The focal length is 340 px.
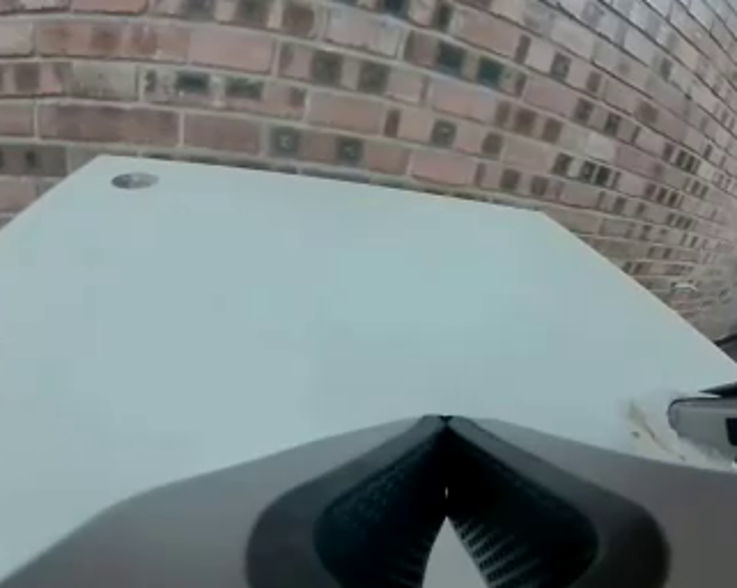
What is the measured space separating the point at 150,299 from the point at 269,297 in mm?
89

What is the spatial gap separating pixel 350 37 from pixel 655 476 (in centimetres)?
55.3

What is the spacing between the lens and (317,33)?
1.343 feet

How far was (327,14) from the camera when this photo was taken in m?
0.395

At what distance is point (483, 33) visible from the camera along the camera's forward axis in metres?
0.434

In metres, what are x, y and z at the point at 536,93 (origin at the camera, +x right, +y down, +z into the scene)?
(0.294, -0.362, 0.509)

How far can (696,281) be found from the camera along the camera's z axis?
1.052m

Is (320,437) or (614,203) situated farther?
(614,203)

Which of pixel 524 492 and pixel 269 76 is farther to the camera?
pixel 269 76

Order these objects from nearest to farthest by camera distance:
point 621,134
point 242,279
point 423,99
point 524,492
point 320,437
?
1. point 524,492
2. point 320,437
3. point 242,279
4. point 423,99
5. point 621,134

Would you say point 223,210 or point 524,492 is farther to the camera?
point 223,210

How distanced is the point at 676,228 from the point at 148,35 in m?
1.375

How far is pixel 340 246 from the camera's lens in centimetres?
36.5

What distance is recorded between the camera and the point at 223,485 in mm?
75

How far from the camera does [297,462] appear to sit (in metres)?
0.087

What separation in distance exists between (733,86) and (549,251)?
920 mm

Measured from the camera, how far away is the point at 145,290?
0.824 feet

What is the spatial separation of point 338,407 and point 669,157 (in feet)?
3.286

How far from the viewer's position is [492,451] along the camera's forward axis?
0.276 feet

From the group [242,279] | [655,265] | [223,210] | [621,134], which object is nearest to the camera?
[242,279]

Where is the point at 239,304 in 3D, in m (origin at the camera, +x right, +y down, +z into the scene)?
(-0.097, 0.009, 0.264)

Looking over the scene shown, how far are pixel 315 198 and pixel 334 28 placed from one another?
247 mm

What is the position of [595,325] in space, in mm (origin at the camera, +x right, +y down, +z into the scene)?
(245, 41, 328)
